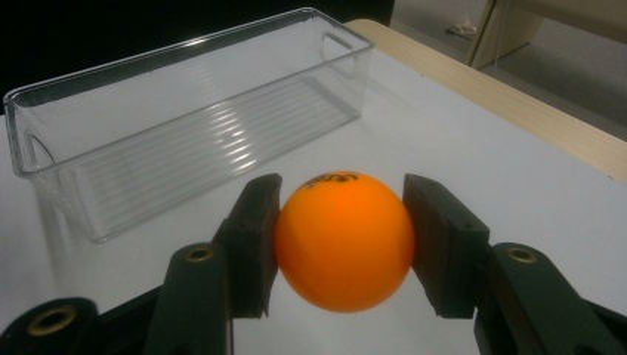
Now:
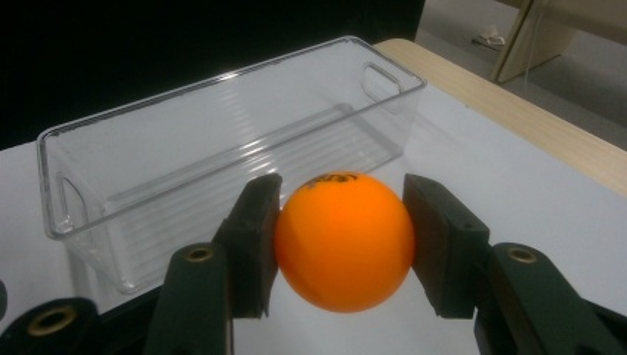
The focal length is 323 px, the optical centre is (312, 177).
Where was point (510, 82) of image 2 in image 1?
[483, 69]
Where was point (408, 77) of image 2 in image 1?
[359, 41]
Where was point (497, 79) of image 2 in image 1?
[470, 65]
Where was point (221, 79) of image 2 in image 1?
[186, 45]
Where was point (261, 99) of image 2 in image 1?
[225, 68]
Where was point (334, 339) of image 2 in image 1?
hidden
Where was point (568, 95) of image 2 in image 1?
[536, 81]
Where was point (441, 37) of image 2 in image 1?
[416, 27]
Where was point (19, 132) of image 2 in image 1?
out of view
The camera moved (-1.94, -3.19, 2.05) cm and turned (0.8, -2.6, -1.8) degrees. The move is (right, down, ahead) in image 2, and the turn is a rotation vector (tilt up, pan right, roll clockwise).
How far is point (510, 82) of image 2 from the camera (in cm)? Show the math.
Match in image 1: (483, 69)
Lens distortion: small
With the camera's turn undone = (483, 69) rotated by (-0.8, 2.6, 1.8) degrees = (505, 77)
Parallax in x = 505 − 510 = -5 px, too small to triangulate
Depth ≈ 157.1 cm
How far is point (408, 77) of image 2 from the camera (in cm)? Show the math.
Match in image 1: (359, 41)
Lens distortion: small
With the camera's turn undone = (359, 41) rotated by (-0.8, 2.6, 1.8) degrees = (378, 47)
Parallax in x = 378 − 408 = -30 px
Pixels from centre = 378 − 312 = 66 px
Depth = (focal length × move right − pixels from centre × move ahead) ÷ parallax = (323 × (-1.94) − 66 × 2.05) ÷ (-30) = (-626.62 − 135.3) ÷ (-30) = -761.92 ÷ (-30) = 25.4 cm
